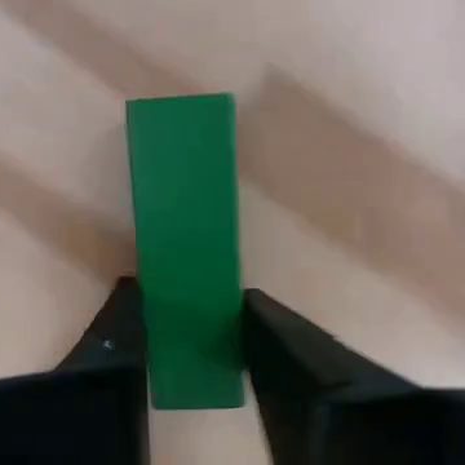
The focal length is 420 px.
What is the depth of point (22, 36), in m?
0.10
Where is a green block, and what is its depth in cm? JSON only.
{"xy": [181, 127], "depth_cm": 8.5}
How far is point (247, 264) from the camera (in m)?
0.11
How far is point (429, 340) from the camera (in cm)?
11.0
